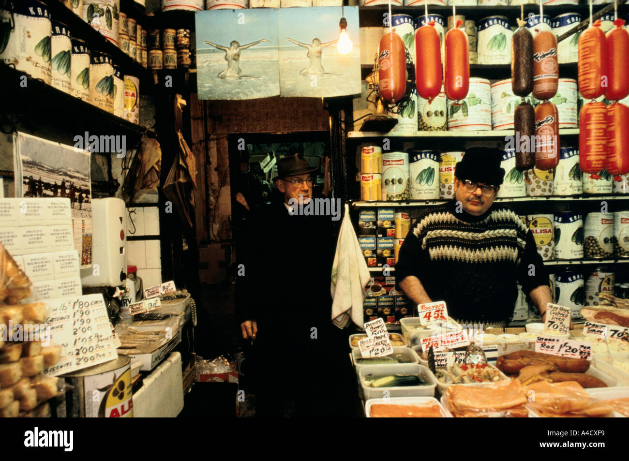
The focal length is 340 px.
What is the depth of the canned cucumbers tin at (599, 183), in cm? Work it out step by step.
Endpoints: (582, 181), (612, 181)
True span ≈ 28.0 cm
Span in pixels = 612 − 582 = 30 px
Depth = focal length × true span / span in pixels = 340 × 28.0 / 30 = 317.3 cm
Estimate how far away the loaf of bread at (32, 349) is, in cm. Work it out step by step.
Endpoints: (22, 349), (41, 349)
True span ≈ 6.4 cm
Span in pixels = 41 − 22 = 19 px
Depth = focal length × true span / span in pixels = 340 × 6.4 / 19 = 114.5 cm
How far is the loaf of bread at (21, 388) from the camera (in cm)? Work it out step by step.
Endpoints: (13, 395), (30, 381)
True span ≈ 6.5 cm
Span in pixels = √((30 − 13)² + (395 − 381)²) = 22 px
Depth = focal length × true span / span in pixels = 340 × 6.5 / 22 = 100.5 cm
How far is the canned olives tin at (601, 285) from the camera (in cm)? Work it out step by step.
Endpoints: (598, 267), (598, 304)
True span ≈ 34.1 cm
Span in pixels = 304 − 267 = 37 px
Depth = focal length × true span / span in pixels = 340 × 34.1 / 37 = 313.4 cm
